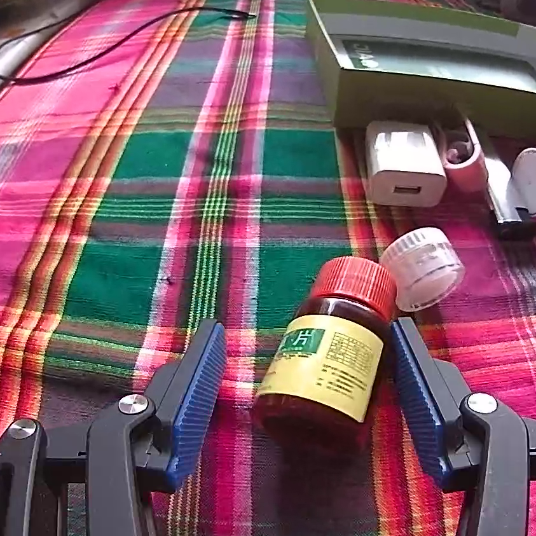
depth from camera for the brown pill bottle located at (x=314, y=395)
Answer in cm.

Roughly 8.5 cm.

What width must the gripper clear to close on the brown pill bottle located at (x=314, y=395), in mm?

Roughly 27 mm.

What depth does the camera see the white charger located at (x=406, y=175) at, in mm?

Roughly 161 mm.

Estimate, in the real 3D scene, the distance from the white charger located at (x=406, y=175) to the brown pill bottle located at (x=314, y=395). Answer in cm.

Roughly 10.6 cm.

